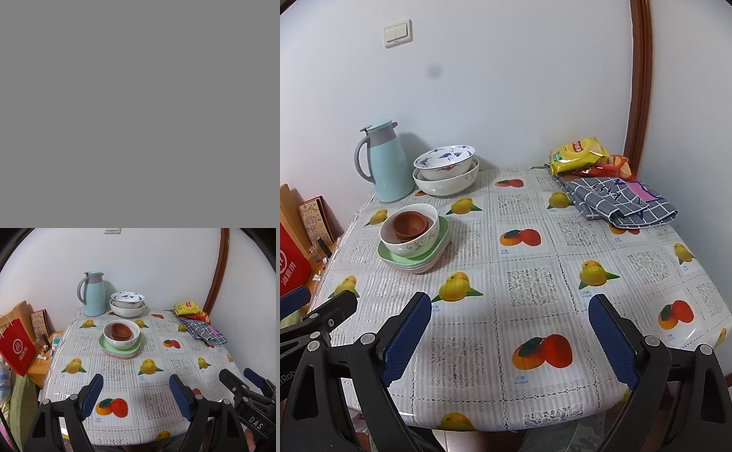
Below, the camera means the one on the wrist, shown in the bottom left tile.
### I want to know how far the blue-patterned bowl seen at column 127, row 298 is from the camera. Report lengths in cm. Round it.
58 centimetres

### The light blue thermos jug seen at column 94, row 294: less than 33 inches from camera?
Yes

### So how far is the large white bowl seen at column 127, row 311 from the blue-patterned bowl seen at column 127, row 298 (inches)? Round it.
7 inches

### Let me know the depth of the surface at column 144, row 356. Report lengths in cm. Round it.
37 centimetres

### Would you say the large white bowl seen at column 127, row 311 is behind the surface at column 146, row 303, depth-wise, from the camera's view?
No

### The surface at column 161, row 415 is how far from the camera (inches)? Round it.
9 inches

